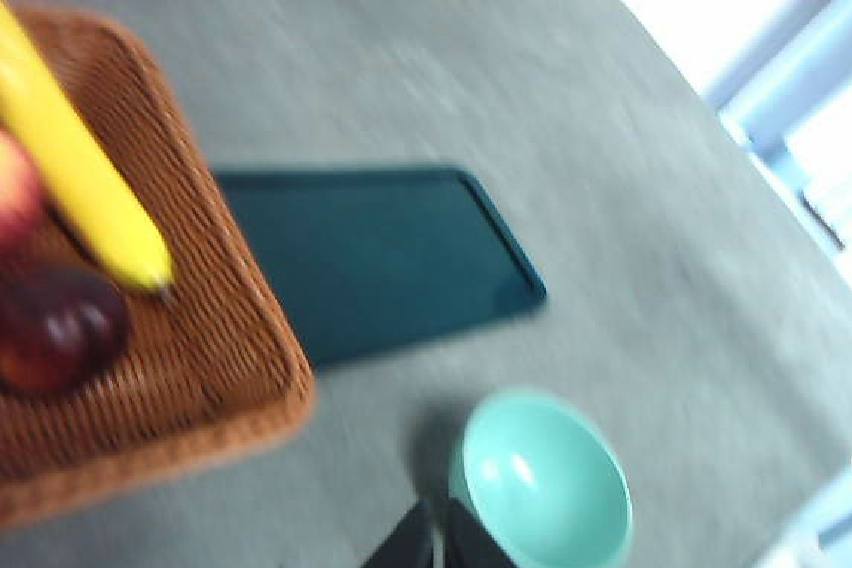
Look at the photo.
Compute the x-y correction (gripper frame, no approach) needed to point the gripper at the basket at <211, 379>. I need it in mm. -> 125 millimeters to the left, 70 millimeters down.
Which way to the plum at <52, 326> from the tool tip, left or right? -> Left.
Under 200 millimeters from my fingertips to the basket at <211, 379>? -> Nope.
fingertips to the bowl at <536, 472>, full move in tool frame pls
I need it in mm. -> 65 millimeters to the right, 165 millimeters down, 302 millimeters forward.
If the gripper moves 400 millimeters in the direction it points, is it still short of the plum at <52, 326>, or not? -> Nope.
